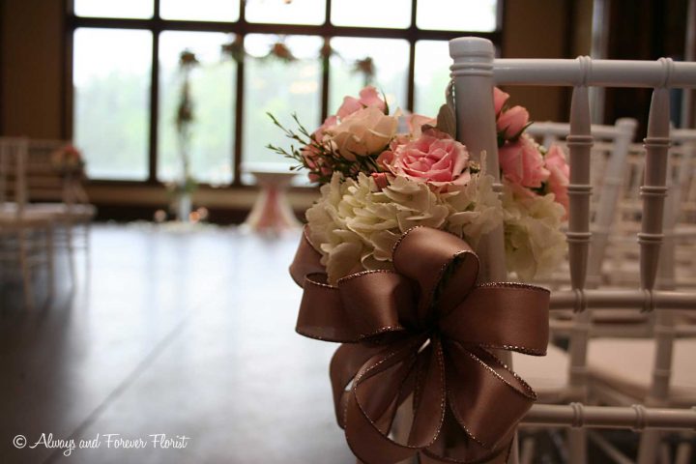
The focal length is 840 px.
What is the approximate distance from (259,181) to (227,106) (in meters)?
1.74

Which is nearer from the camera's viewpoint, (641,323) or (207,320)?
(641,323)

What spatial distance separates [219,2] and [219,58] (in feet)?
2.62

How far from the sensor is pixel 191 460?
2076 millimetres

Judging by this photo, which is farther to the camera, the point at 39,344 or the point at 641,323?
the point at 39,344

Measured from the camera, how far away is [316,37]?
10922 millimetres

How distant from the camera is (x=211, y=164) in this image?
11.3 meters

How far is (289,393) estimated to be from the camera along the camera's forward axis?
9.13ft

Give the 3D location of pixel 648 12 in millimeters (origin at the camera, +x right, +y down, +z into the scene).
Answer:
(2923, -2141, 8156)

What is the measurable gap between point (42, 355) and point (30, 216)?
167 cm

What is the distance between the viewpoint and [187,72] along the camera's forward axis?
10555 millimetres

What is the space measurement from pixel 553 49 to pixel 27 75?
6.77 metres

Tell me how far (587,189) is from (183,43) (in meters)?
10.4

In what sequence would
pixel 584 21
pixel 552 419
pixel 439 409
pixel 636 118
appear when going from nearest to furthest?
pixel 439 409 → pixel 552 419 → pixel 636 118 → pixel 584 21

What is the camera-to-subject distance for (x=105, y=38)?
36.0 feet

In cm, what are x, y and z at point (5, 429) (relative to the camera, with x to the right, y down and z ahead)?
(-93, 54, 228)

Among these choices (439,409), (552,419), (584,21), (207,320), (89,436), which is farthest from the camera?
(584,21)

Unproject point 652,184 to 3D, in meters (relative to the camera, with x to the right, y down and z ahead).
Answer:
(0.38, -0.06, 1.04)

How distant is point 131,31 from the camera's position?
10891mm

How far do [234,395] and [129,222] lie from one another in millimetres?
8244

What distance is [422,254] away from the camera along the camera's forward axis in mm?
733

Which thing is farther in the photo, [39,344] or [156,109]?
[156,109]

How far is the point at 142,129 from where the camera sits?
11.2 metres
